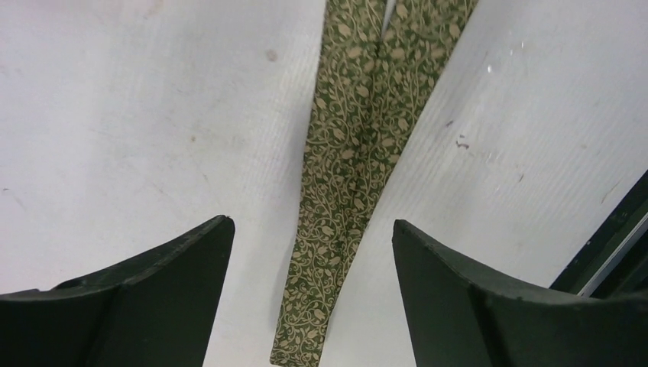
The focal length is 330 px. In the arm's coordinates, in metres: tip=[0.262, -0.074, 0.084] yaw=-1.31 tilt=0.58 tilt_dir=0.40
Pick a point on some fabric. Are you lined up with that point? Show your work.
Fabric: pixel (379, 72)
Where the gripper would land: (325, 179)
Error right in the picture ~ 0.031 m
Error up in the picture ~ 0.067 m
Picture right, in the arm's axes = (cos(yaw), sin(yaw)) = (cos(-1.31), sin(-1.31)) = (0.258, -0.966)
Picture up, in the arm's axes = (-sin(yaw), cos(yaw)) = (0.966, 0.258)
Move = error right * picture right + error up * picture up = 0.031 * (0.258, -0.966) + 0.067 * (0.966, 0.258) = (0.073, -0.013) m
Target = tip + move = (0.262, -0.074) + (0.073, -0.013) = (0.335, -0.087) m
Distance to move = sqrt(0.073**2 + (-0.013)**2) = 0.074 m
Lined up (within 0.02 m)? 0.074 >= 0.02, so no
